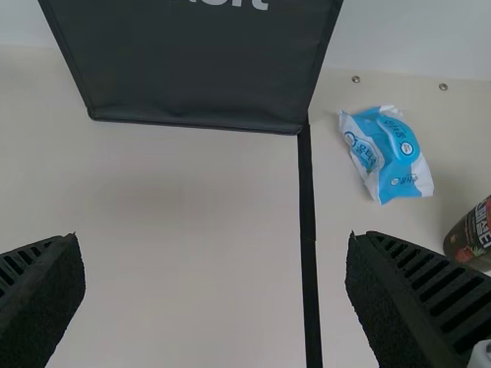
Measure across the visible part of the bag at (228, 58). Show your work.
True span ≈ 29.3 cm
Opposite edges: (65, 58), (323, 58)
Apparent span = 323 - 65 = 258 px
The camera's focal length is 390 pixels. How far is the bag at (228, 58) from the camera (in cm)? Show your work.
Depth = focal length × true span / apparent span = 390 × 29.3 / 258 = 44.3 cm
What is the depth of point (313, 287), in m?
0.447
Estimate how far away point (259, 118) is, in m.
0.517
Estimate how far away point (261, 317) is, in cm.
42.9
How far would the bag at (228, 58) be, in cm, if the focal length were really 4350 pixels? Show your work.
Depth = focal length × true span / apparent span = 4350 × 29.3 / 258 = 494.0 cm
